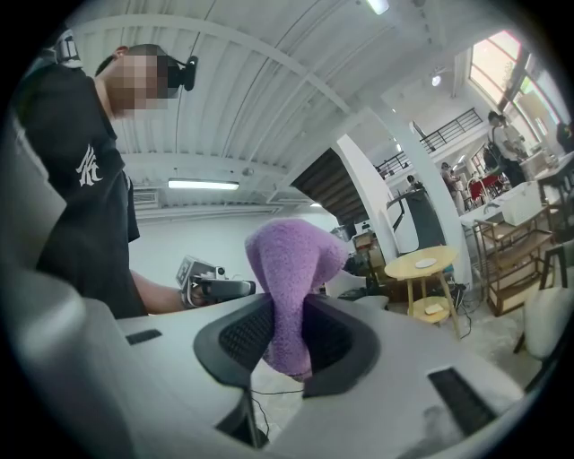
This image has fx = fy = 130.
Question: Q: distance between the spot at (306, 197) and the spot at (254, 106)? Report lengths in m.
Answer: 3.15m.

Question: How far does the camera sit from the spot at (199, 133)? Report lengths in m.
Answer: 1.39m.

Question: How far off is the spot at (306, 197) from whoever took this picture? Report lengths in m.
Answer: 4.24m.

Question: What is the range offset of the spot at (352, 264) behind the spot at (288, 240)? Report lengths in m.
Answer: 1.33m.

Question: Which sits further from the lens, the spot at (362, 125) or the spot at (254, 106)?
Answer: The spot at (362, 125).

Question: Camera distance of the spot at (393, 144)? Report lengths in m.
Answer: 4.93m.

